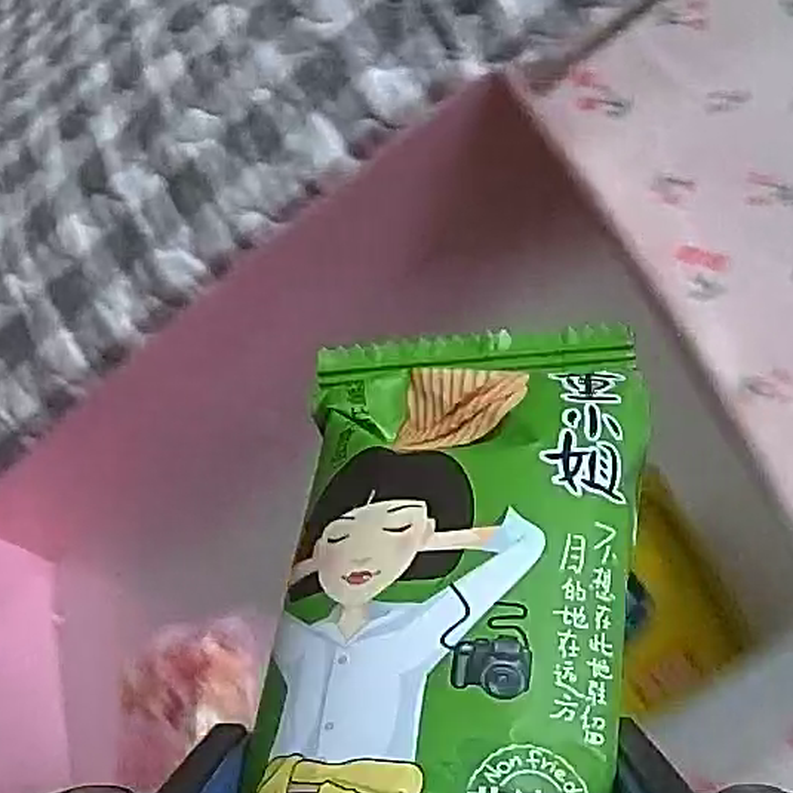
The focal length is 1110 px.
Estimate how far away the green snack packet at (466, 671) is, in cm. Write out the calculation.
Real size: about 3.9 cm
Edge pixels: (271, 665), (619, 677)
Size in pixels = sqrt((619 - 271)^2 + (677 - 665)^2) = 348 px
Distance from the camera = focal length * real size / size in pixels = 1110 * 3.9 / 348 = 12.4 cm
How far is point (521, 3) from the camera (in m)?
0.325
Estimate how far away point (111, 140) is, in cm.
38.2
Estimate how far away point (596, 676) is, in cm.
11.7
